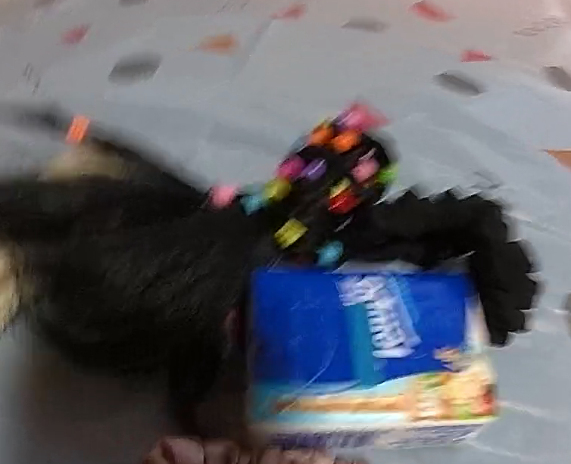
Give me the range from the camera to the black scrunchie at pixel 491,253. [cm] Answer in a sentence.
The black scrunchie at pixel 491,253 sits about 14.3 cm away.

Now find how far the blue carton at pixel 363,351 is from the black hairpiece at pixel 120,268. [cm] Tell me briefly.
Just about 7.8 cm.

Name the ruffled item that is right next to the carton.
A black ruffled band

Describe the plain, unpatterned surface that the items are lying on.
The surface isn't plain; it is pale grey with scattered red, orange and grey shapes.

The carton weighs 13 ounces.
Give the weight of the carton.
13 ounces

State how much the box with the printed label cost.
I can't tell the price of the box from the photo.

